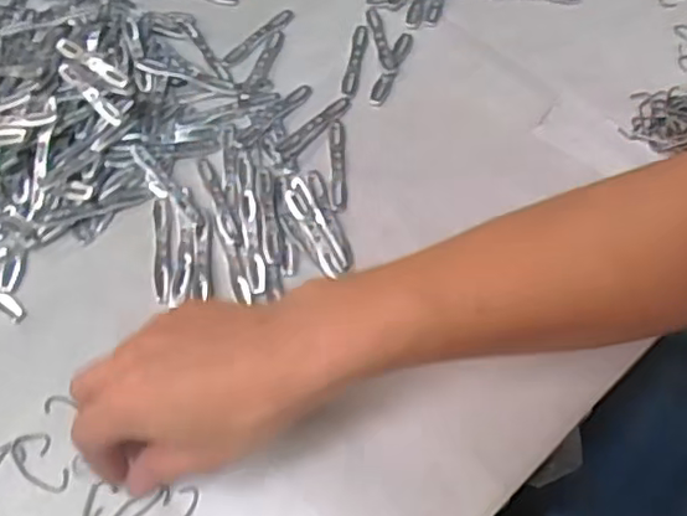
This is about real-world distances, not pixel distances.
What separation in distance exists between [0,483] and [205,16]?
1.091ft

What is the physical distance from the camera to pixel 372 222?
41.6 centimetres

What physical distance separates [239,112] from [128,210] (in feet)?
0.318

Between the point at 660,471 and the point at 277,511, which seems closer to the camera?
the point at 277,511

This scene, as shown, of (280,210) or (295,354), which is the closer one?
(295,354)

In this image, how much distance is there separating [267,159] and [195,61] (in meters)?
0.101

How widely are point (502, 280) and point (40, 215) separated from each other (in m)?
0.271

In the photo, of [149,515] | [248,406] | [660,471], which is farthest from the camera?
[660,471]

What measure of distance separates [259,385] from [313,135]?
21.6 centimetres

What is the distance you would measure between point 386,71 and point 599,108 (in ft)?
0.463

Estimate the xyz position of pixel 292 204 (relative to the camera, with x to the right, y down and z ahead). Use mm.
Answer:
(-30, -32, 420)

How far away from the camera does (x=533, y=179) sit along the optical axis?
0.437 meters

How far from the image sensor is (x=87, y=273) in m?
0.399

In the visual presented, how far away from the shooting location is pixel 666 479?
464 mm

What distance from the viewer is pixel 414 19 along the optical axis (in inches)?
20.02

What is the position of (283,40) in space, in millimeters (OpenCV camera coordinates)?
(-42, -152, 499)

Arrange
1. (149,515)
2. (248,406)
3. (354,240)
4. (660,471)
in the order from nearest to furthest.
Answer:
(248,406), (149,515), (354,240), (660,471)

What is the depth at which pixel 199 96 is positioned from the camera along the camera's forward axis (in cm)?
46.6

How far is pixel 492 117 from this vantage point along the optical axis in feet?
1.507

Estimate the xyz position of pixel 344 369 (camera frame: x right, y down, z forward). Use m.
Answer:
(0.000, 0.043, 0.278)

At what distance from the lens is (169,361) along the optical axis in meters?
0.285

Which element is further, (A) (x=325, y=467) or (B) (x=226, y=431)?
(A) (x=325, y=467)

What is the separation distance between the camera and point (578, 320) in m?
0.300
